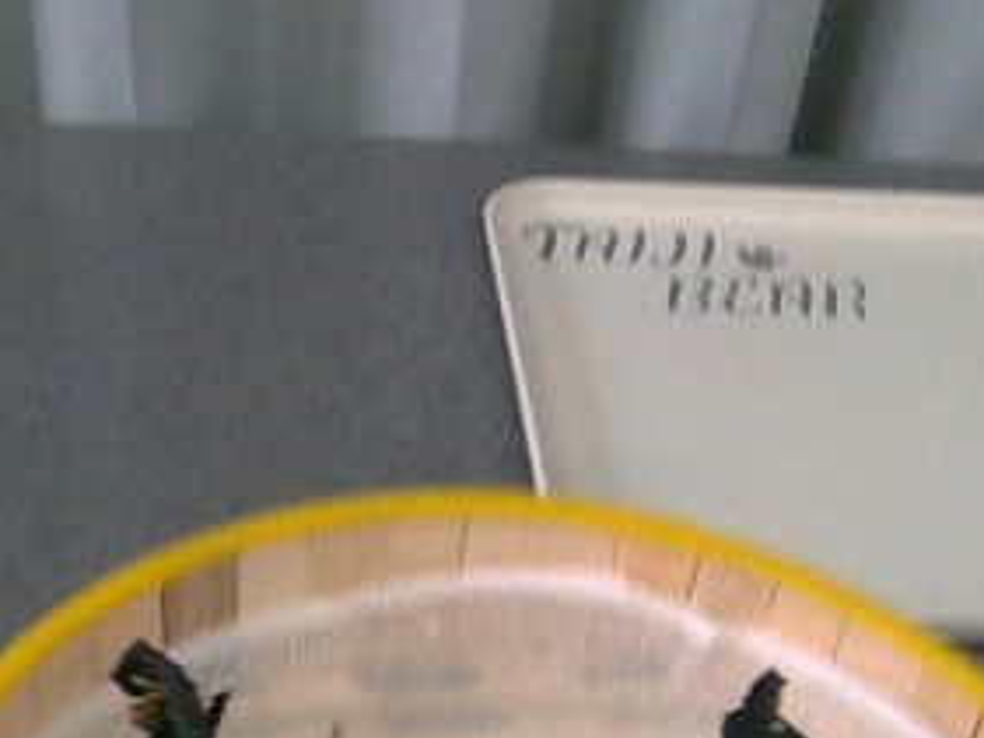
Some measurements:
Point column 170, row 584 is 2.4 inches above the table.
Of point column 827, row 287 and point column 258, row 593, point column 827, row 287 is lower.
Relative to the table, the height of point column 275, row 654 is 1.4 inches.
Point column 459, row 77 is 1.4 inches above the table.
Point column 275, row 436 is 0.0 inches above the table.
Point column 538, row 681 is 1.2 inches above the table.
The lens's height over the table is 9.6 inches.
